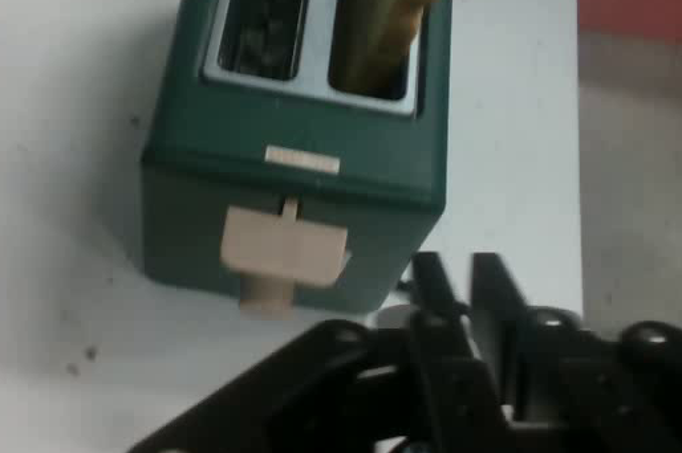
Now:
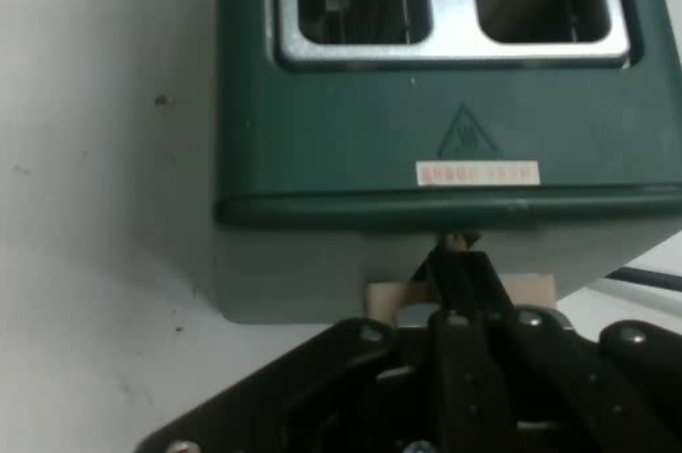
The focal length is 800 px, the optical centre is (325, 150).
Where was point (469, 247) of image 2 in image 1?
[298, 211]
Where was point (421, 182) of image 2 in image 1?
[267, 158]
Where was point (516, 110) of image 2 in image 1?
[336, 131]
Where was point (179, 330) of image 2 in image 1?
[110, 280]
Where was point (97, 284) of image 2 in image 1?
[58, 239]
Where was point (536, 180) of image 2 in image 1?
[336, 170]
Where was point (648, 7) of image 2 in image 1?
[433, 89]
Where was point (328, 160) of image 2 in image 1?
[216, 137]
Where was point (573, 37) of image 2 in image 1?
[392, 102]
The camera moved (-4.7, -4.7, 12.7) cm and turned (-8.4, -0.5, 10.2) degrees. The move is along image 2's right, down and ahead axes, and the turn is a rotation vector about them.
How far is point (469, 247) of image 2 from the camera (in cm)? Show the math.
In image 1: (298, 211)
Lens distortion: small
Without the rotation = (298, 211) rotated by (8.4, 0.5, -10.2) degrees = (306, 97)
Parallax in x = 306 - 469 = -163 px
Pixels from centre = 306 - 325 = -19 px
Depth = (focal length × move right - pixels from centre × move ahead) / parallax = (800 × (-4.7) - (-19) × 12.7) / (-163) = (-3760 - (-241.3)) / (-163) = -3518.7 / (-163) = 21.6 cm
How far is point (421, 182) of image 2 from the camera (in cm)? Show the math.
In image 1: (267, 158)
Lens distortion: small
Without the rotation = (267, 158) rotated by (8.4, 0.5, -10.2) degrees = (265, 50)
Parallax in x = 265 - 421 = -156 px
Pixels from centre = 265 - 325 = -60 px
Depth = (focal length × move right - pixels from centre × move ahead) / parallax = (800 × (-4.7) - (-60) × 12.7) / (-156) = (-3760 - (-762)) / (-156) = -2998 / (-156) = 19.2 cm
